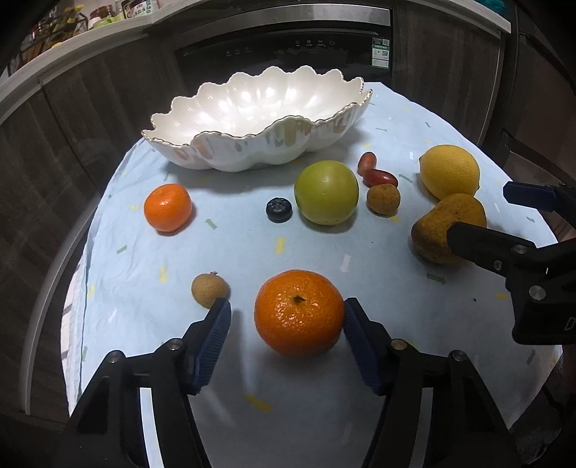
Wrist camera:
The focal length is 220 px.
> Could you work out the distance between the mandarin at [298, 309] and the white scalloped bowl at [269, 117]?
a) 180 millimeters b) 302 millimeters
b
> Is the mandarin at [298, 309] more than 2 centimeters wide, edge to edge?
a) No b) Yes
b
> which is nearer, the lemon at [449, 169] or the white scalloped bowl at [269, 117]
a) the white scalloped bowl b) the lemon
b
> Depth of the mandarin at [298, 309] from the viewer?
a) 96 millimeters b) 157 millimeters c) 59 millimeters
a
